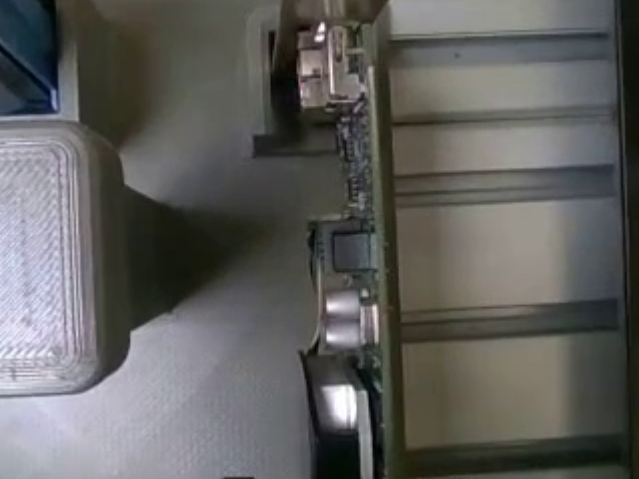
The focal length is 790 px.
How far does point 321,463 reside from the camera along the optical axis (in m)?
0.148

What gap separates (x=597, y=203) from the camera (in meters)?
0.231

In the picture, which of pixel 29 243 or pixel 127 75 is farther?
pixel 127 75

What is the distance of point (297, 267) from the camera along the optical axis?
221mm

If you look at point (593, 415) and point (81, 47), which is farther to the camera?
point (593, 415)

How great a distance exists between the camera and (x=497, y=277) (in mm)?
229

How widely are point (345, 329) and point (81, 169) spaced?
0.080 m

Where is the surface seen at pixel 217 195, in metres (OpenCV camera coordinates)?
(-0.028, -0.012, 0.219)

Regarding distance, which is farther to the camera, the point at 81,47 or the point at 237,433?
the point at 237,433

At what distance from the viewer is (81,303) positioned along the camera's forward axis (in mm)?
80

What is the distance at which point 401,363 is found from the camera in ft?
0.725

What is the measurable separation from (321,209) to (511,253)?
57 mm

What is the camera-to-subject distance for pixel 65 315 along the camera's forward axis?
8.0 centimetres

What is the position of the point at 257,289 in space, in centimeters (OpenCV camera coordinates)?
(-1.7, 1.4, 21.9)

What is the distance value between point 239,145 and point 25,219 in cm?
14.3

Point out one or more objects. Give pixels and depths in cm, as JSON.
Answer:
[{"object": "grey parts tray", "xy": [187, 351], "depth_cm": 21.7}, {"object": "gpu", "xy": [343, 371], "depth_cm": 15.2}]

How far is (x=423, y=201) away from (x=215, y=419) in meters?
0.085

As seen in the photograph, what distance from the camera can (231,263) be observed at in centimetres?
21.9
